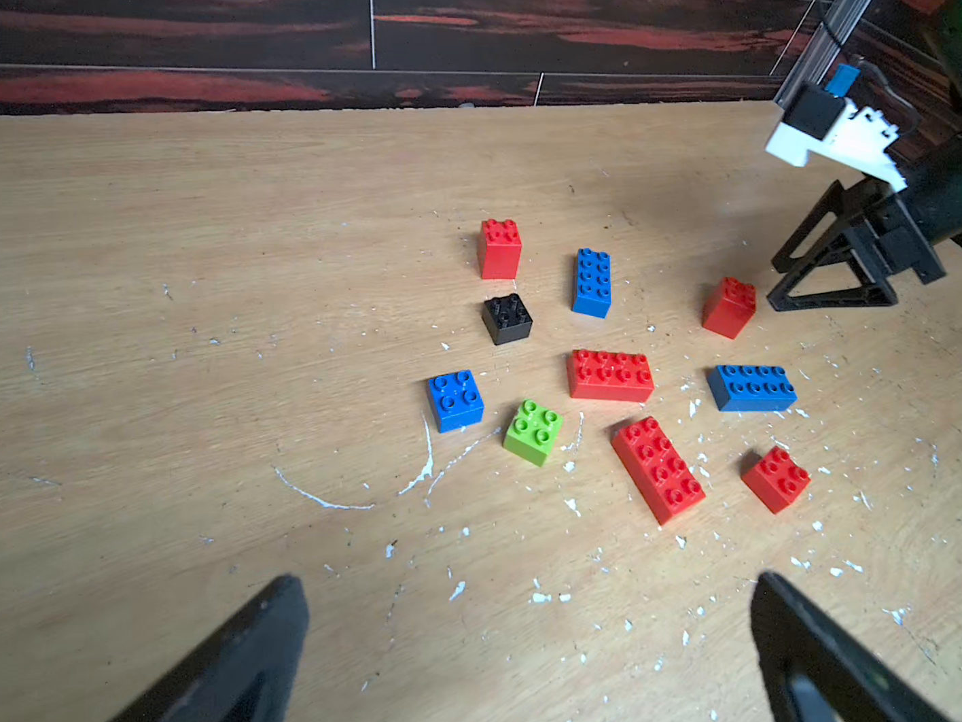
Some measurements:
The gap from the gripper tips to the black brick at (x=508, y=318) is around 28 cm.
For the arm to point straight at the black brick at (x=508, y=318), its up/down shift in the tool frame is 7 cm down.
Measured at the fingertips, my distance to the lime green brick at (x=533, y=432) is 22 cm.
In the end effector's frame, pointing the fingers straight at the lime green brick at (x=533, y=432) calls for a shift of 1 cm right and 11 cm down.
